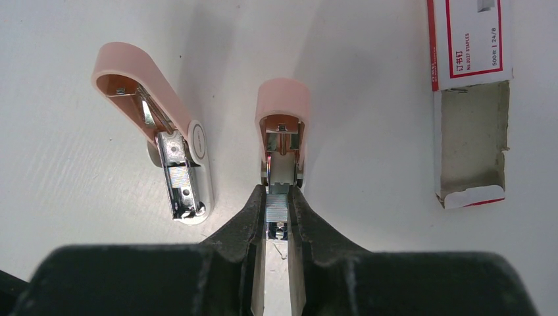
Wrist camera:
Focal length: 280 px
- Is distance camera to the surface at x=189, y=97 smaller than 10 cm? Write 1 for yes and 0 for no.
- 0
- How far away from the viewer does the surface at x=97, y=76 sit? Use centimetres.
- Roughly 10.8 cm.
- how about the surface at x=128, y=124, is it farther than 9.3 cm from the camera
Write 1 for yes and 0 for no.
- 1
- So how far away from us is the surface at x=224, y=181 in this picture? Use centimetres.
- Roughly 18.2 cm.
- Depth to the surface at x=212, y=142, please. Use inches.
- Roughly 7.0 in.
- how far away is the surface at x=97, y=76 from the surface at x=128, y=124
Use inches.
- Roughly 3.0 in.
